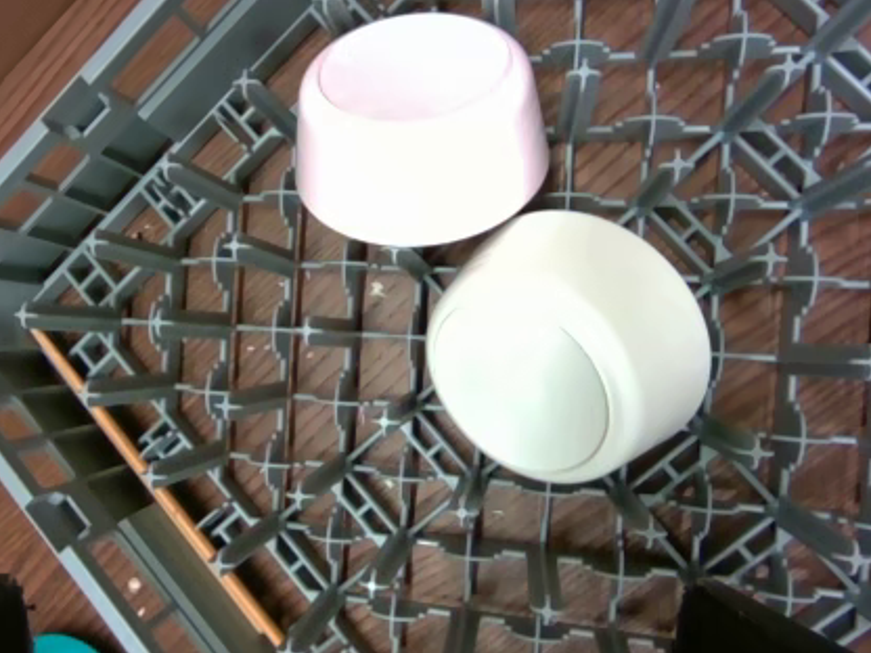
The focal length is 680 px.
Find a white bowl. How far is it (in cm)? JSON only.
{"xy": [568, 335], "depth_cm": 24.8}
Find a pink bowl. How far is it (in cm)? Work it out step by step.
Location: (423, 134)
Edge pixels: (300, 129), (543, 129)
Apparent size = 543 - 300 = 243 px
Actual size: about 10.1 cm
Distance from the camera = focal length * actual size / apparent size = 680 * 10.1 / 243 = 28.3 cm
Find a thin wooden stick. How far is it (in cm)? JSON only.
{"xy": [241, 597], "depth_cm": 38.5}
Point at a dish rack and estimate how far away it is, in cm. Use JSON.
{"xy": [371, 591], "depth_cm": 38.5}
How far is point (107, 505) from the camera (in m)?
0.372
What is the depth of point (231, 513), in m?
0.402
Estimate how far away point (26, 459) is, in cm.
37.0
